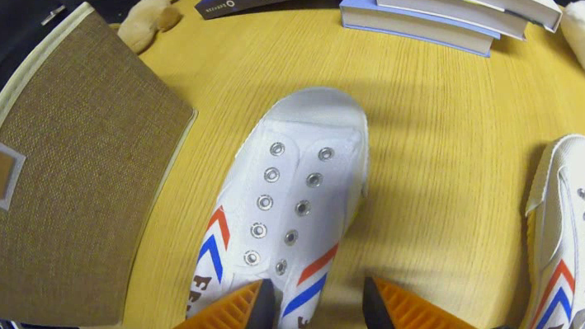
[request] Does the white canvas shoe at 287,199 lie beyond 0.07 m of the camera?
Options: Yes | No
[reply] Yes
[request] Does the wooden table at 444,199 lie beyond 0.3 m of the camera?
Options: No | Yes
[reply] No
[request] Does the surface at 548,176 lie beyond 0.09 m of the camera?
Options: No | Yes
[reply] Yes
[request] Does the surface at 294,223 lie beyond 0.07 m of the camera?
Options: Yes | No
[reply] Yes
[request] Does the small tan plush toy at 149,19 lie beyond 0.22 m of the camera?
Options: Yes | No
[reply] Yes
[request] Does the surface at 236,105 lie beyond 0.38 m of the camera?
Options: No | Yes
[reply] No
